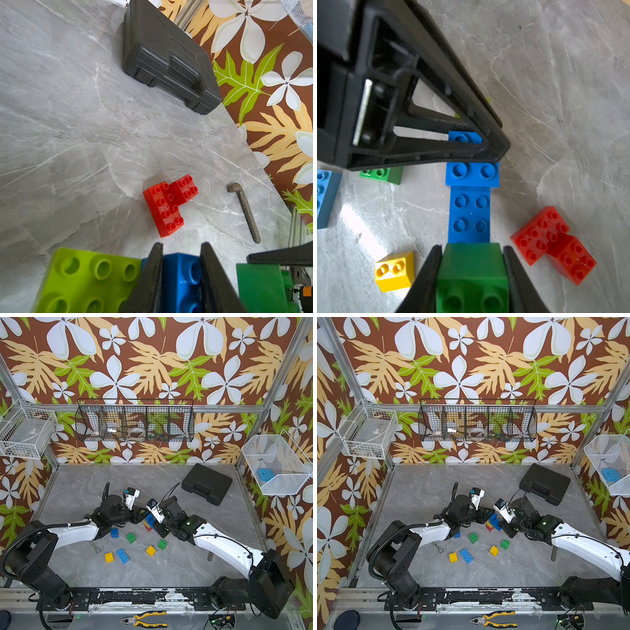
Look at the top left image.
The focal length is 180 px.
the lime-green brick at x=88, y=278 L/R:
left
